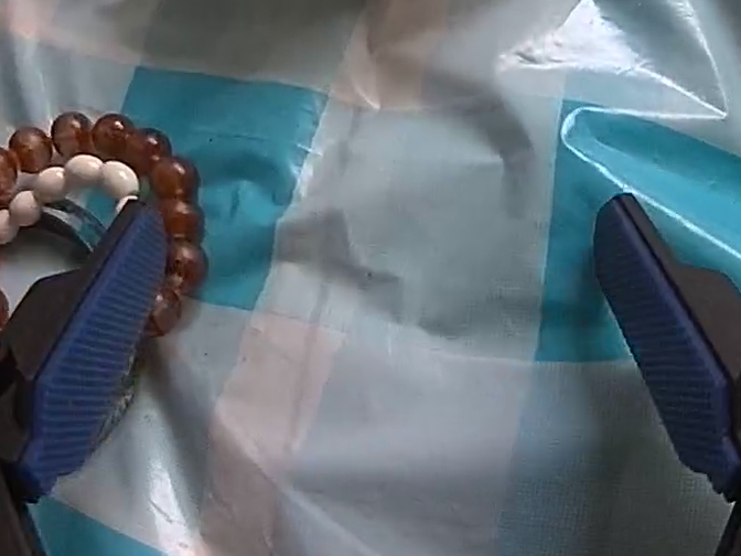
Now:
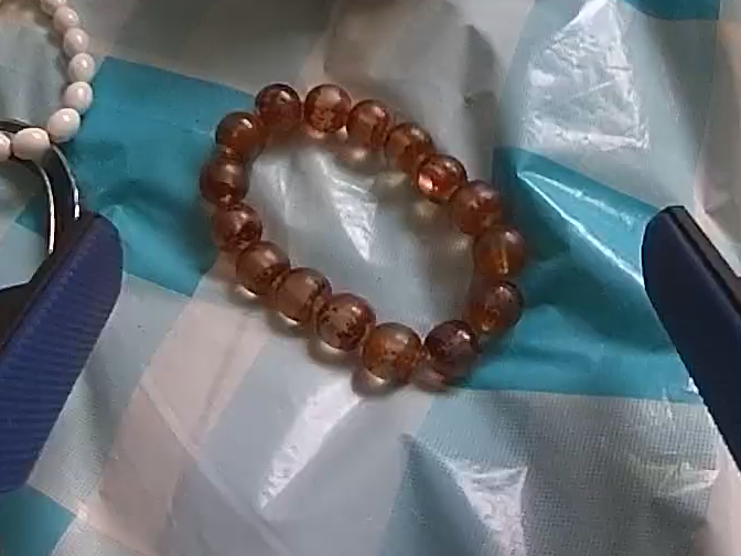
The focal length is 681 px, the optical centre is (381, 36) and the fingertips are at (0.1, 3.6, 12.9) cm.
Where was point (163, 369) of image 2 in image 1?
[237, 396]
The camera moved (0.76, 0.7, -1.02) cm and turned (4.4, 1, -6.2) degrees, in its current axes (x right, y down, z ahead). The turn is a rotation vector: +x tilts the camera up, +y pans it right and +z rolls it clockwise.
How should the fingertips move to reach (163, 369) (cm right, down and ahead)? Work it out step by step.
In image 1: (237, 396)
Lens distortion: noticeable, but triangulation still works here
With the camera's turn undone = (237, 396) rotated by (-4.4, -1, 6.2) degrees = (175, 448)
Shift in y = 448 - 369 = 79 px
Pixels from centre = 448 - 36 = 412 px
Depth = (focal length · move down - pixels from centre · move ahead) / shift = (681 · 0.7 - 412 · (-1.02)) / 79 = (476.7 - (-420.24)) / 79 = 896.94 / 79 = 11.4 cm
Right of the camera ≈ -4.1 cm
Down from the camera ≈ 6.3 cm
From the fingertips = (right, down, depth) - fingertips = (-4.1, 6.3, 11.4) - (0.1, 3.6, 12.9) = (-4.2, 2.7, -1.5) cm
Would closing now pinch that exact spot? no
